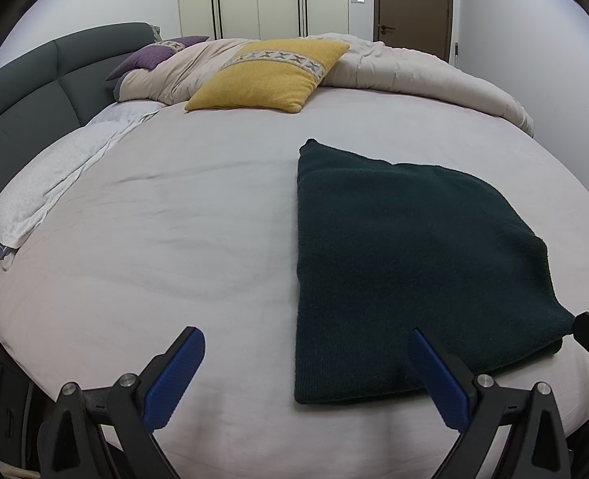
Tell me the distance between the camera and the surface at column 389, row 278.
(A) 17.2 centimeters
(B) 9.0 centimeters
(A)
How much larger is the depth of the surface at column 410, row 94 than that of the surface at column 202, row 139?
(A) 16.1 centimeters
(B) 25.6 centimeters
(B)
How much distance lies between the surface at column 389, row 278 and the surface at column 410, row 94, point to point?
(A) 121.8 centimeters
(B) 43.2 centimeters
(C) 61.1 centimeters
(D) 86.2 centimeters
(D)
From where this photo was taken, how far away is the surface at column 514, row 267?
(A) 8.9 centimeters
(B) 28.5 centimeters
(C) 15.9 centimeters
(C)
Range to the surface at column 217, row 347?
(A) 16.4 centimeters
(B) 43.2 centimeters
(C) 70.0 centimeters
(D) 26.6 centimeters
(A)
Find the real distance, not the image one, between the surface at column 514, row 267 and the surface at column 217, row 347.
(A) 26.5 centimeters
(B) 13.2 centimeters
(A)
